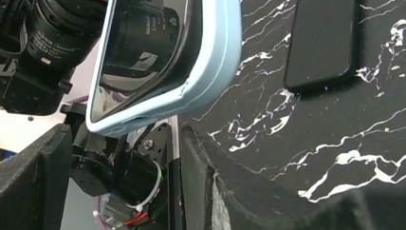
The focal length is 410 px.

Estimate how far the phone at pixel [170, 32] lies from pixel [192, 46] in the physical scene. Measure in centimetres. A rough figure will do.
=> 1
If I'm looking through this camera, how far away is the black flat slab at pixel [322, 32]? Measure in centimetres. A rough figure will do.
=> 46
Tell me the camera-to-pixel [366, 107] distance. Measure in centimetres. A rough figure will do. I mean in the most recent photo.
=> 39
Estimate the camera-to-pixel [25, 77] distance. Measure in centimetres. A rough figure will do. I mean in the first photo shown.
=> 31
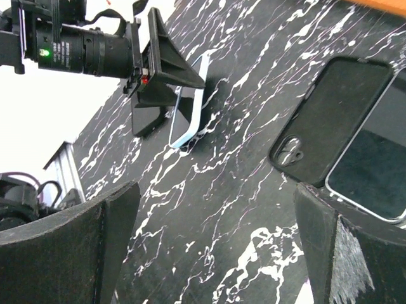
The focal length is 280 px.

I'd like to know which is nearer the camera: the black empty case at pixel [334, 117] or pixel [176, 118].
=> black empty case at pixel [334, 117]
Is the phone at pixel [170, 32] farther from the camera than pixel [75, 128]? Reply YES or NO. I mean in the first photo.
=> NO
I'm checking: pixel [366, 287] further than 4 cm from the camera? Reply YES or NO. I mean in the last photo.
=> YES
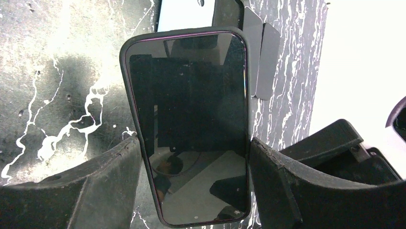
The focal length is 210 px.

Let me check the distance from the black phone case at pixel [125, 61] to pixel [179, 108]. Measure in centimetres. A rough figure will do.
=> 4
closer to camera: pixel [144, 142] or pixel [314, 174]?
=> pixel [314, 174]
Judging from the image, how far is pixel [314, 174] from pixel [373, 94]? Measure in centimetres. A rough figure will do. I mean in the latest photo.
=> 77
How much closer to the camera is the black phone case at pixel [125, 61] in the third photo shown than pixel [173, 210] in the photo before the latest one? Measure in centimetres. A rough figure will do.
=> 27
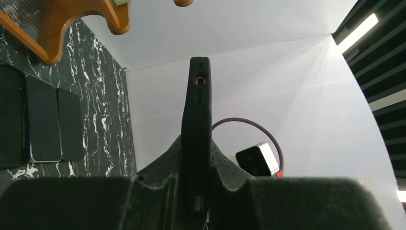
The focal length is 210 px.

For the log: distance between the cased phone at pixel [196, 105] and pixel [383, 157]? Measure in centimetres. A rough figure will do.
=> 98
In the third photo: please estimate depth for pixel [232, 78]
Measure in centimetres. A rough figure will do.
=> 12
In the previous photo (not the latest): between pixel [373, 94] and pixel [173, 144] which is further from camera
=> pixel [373, 94]
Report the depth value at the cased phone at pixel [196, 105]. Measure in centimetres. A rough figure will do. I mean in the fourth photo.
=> 10
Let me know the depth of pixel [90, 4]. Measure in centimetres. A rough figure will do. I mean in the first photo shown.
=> 22
